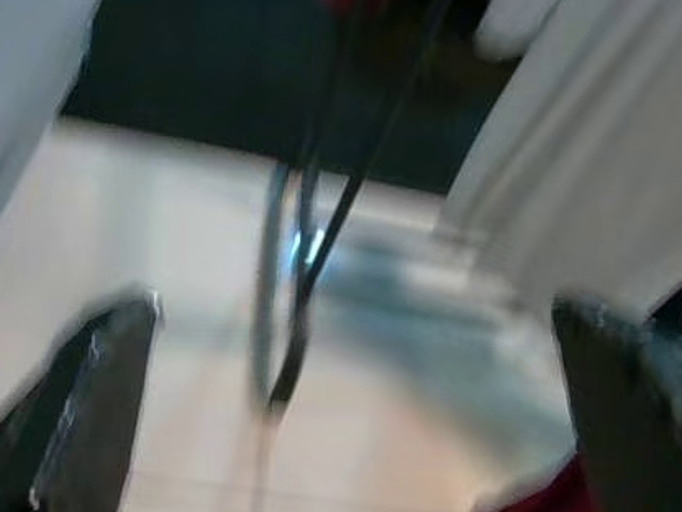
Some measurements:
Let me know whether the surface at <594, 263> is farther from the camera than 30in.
Yes.
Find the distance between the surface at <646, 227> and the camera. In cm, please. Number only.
89.8
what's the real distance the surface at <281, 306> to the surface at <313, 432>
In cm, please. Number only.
21.3
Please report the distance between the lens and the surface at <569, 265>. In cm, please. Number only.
99.5
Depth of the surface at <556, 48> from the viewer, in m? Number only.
0.847
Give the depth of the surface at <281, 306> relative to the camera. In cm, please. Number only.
103.8
